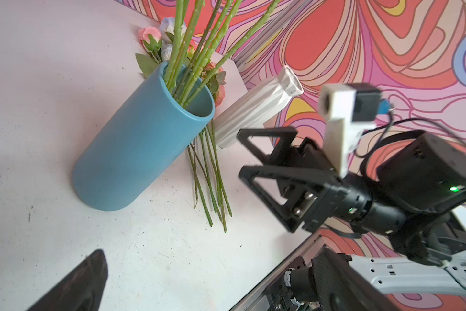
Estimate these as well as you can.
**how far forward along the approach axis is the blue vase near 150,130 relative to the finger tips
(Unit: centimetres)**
~12.6 centimetres.

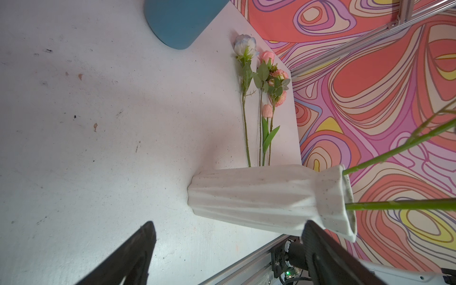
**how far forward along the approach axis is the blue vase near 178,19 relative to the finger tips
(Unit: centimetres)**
~25.7 centimetres.

